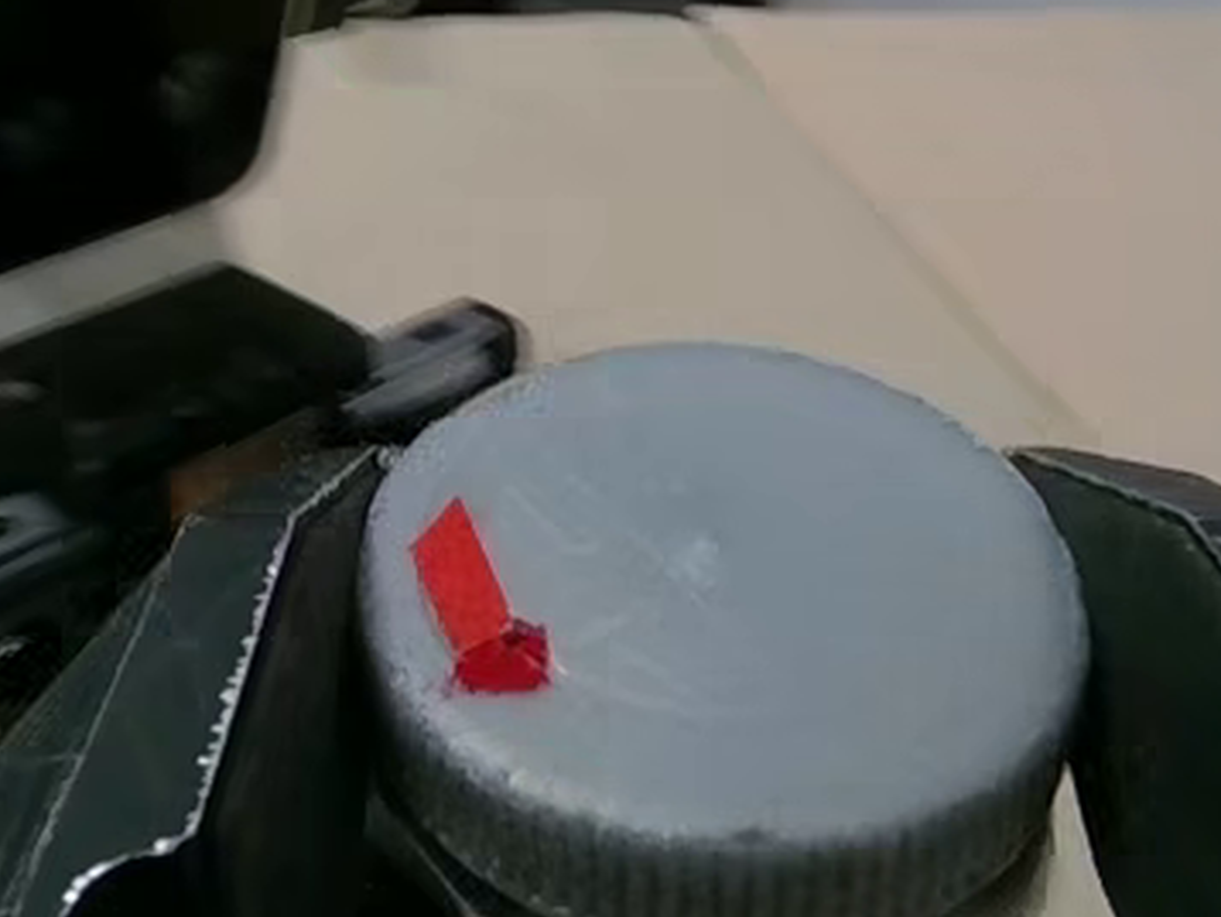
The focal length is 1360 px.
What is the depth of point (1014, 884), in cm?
8.0
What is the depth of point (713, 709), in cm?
7.7
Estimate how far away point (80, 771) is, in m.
0.063
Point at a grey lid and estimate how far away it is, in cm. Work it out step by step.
Position in the image: (713, 607)
Endpoints: (371, 650), (1085, 650)
Size in the image = 1085 - 371 = 714 px
True size: about 4.3 cm
Depth = focal length * true size / size in the image = 1360 * 4.3 / 714 = 8.2 cm
